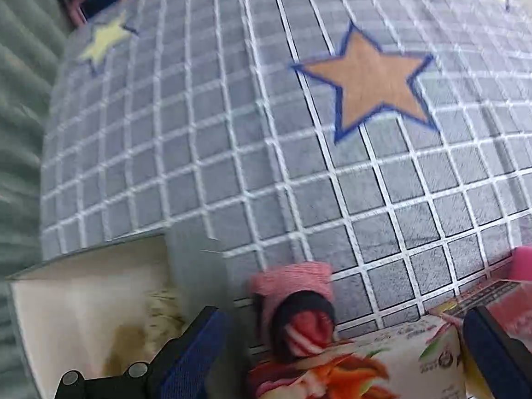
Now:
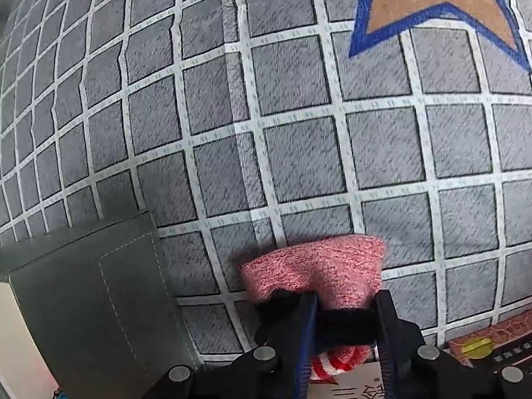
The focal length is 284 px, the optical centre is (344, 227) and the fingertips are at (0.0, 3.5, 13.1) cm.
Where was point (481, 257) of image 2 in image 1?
[430, 246]
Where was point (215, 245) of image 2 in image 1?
[266, 258]
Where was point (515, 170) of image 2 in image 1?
[440, 191]
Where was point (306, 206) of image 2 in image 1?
[320, 228]
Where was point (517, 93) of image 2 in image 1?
[432, 146]
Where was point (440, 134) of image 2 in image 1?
[389, 178]
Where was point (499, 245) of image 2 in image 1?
[440, 237]
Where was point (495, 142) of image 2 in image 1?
[423, 177]
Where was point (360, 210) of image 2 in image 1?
[352, 227]
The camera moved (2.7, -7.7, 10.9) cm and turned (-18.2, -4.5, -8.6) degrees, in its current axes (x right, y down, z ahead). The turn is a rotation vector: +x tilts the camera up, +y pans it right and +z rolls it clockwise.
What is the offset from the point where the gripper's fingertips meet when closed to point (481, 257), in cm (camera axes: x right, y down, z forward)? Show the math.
In image 1: (430, 246)
Lens distortion: noticeable, but triangulation still works here
With the camera's turn undone = (430, 246) rotated by (18.2, 4.5, 8.6) degrees = (460, 169)
Parallax in y = 169 - 257 = -88 px
Pixels from centre = 169 - 227 = -58 px
Depth = (focal length * move down - pixels from centre * move ahead) / parallax = (284 * (-7.7) - (-58) * 10.9) / (-88) = (-2186.8 - (-632.2)) / (-88) = -1554.6 / (-88) = 17.7 cm
Right of the camera: about 9.3 cm
Down from the camera: about 2.0 cm
From the fingertips = (right, down, depth) - fingertips = (9.3, 2.0, 17.7) - (0.0, 3.5, 13.1) = (9.3, -1.5, 4.6) cm
Between the fingers? no
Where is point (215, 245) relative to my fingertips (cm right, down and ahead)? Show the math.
In image 1: (266, 258)
Lens distortion: small
With the camera's turn undone = (266, 258) rotated by (18.2, 4.5, 8.6) degrees = (291, 157)
Parallax in y = 157 - 245 = -88 px
Pixels from centre = 157 - 227 = -70 px
Depth = (focal length * move down - pixels from centre * move ahead) / parallax = (284 * (-7.7) - (-70) * 10.9) / (-88) = (-2186.8 - (-763)) / (-88) = -1423.8 / (-88) = 16.2 cm
Right of the camera: about -8.0 cm
Down from the camera: about 1.1 cm
From the fingertips = (right, down, depth) - fingertips = (-8.0, 1.1, 16.2) - (0.0, 3.5, 13.1) = (-8.0, -2.4, 3.1) cm
Between the fingers? no
